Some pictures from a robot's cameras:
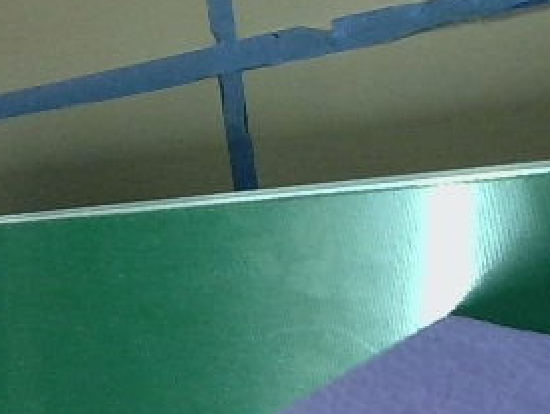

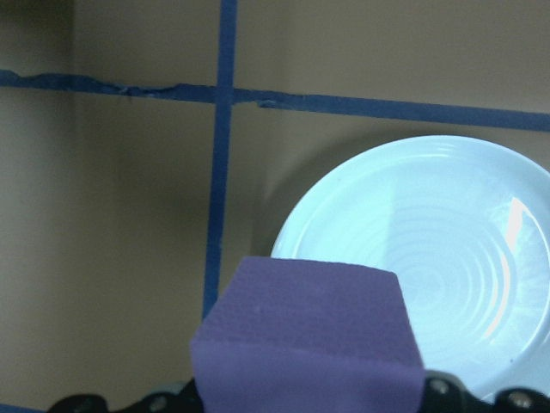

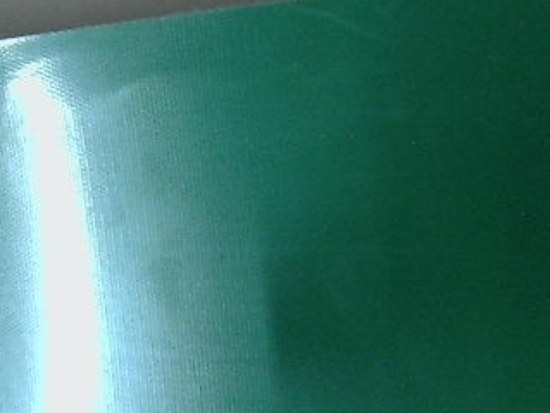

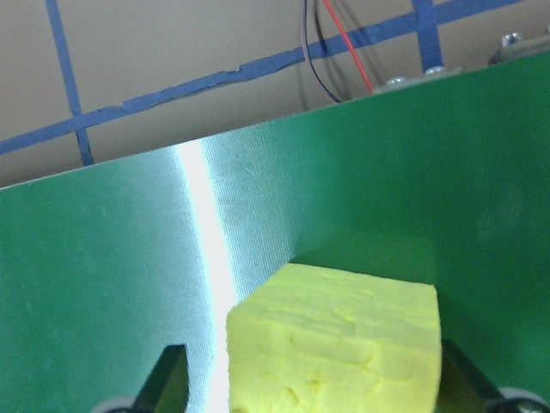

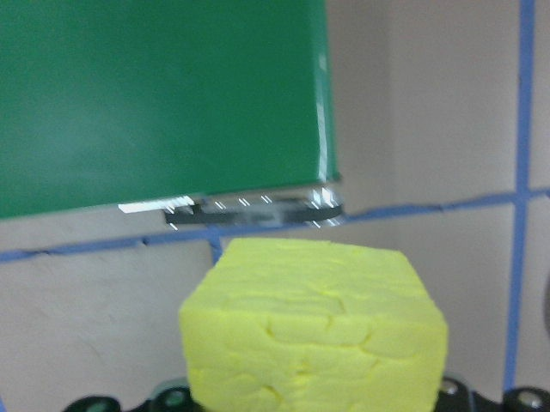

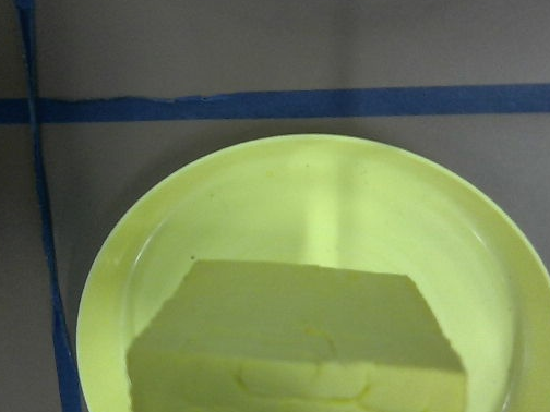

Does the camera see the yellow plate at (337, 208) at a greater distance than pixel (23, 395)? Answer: No.
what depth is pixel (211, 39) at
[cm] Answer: ~20.3 centimetres.
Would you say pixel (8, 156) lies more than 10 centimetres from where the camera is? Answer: Yes.
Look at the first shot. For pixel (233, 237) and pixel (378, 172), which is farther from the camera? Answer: Pixel (378, 172).
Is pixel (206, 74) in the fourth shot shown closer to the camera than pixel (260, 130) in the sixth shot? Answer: No.
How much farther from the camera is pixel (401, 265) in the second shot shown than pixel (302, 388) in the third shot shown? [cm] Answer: 6.9 centimetres.
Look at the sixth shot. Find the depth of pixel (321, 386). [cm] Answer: ~10.2 centimetres.
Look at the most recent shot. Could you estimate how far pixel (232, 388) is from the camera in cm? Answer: ~10.2 centimetres.
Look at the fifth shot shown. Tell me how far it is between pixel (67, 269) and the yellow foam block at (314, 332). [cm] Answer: ~35.4 centimetres.
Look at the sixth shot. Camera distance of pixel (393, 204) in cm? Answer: ~21.0 centimetres.
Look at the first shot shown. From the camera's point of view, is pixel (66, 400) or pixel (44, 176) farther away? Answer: Pixel (44, 176).
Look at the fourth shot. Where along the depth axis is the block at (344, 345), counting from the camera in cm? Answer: ~11.3 centimetres.
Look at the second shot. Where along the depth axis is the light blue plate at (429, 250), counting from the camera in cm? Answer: ~24.4 centimetres.
